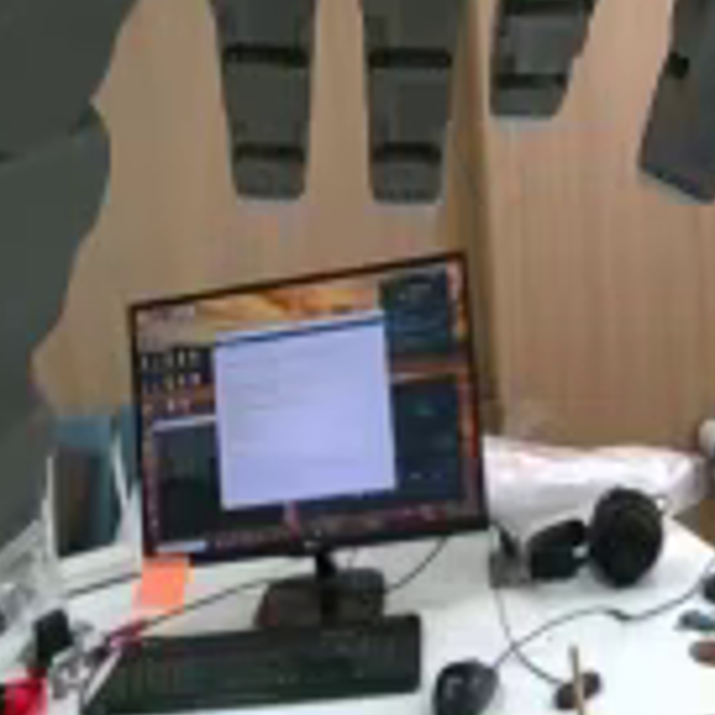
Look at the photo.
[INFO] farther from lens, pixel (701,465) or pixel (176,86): pixel (176,86)
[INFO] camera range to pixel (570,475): 1.16 m
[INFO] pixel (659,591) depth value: 1.01 m
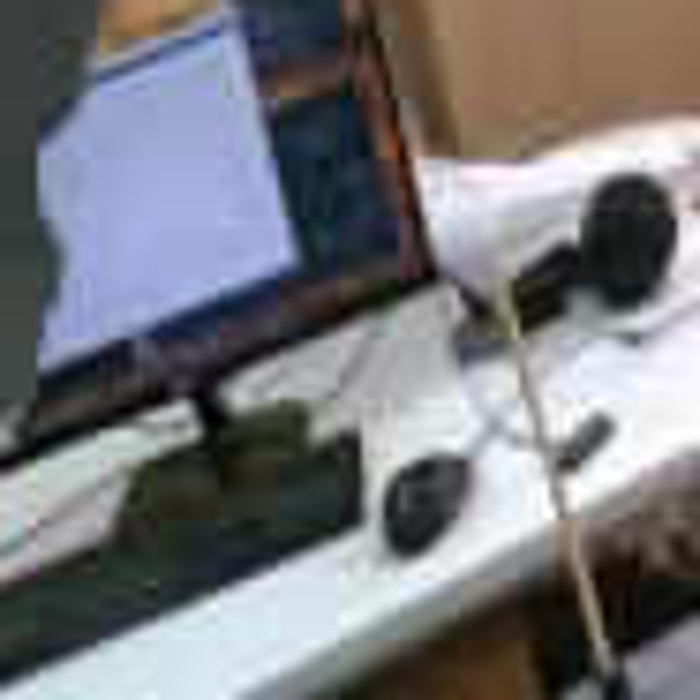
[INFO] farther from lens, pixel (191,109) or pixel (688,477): pixel (191,109)
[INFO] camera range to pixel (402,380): 1.14 m
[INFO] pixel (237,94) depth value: 1.06 m
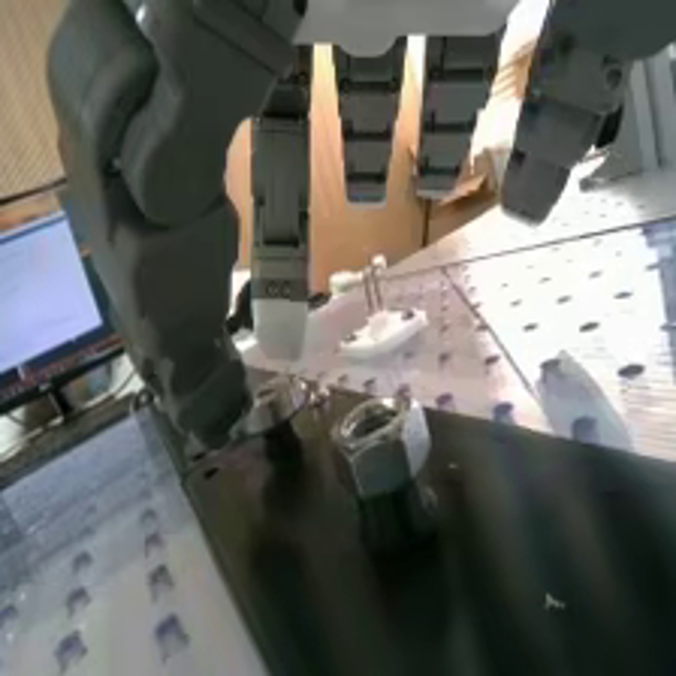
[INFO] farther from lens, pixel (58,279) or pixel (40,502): pixel (58,279)
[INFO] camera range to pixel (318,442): 0.14 m
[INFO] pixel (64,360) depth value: 0.88 m
